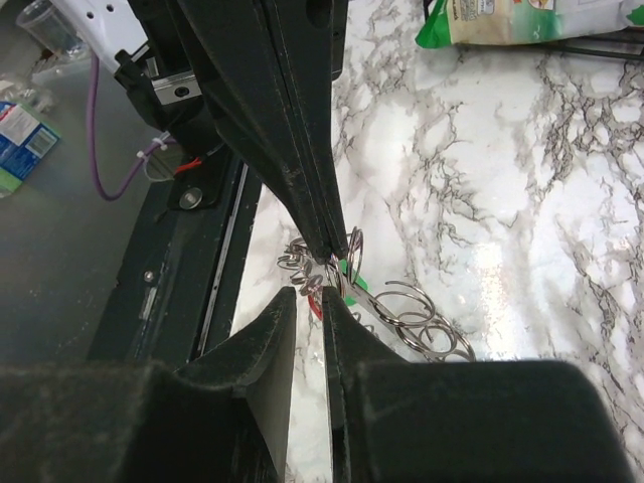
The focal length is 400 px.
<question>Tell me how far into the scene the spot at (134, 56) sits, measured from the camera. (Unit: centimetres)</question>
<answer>37.1 centimetres</answer>
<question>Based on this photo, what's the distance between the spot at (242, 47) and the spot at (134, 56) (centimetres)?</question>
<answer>33.2 centimetres</answer>
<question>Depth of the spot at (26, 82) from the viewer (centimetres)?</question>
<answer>67.5 centimetres</answer>
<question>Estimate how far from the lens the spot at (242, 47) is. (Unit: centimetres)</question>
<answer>10.7 centimetres</answer>
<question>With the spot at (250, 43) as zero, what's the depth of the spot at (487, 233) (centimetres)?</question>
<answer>23.1 centimetres</answer>
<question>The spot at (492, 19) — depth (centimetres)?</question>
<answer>38.0 centimetres</answer>
